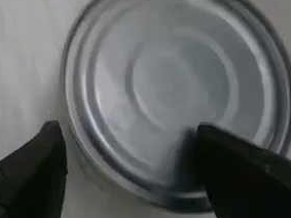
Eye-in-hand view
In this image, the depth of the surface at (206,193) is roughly 112 mm.
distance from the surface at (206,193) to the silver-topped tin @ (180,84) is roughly 37 mm
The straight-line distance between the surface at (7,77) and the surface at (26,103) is 14 mm.
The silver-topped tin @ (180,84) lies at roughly 119 mm from the camera.
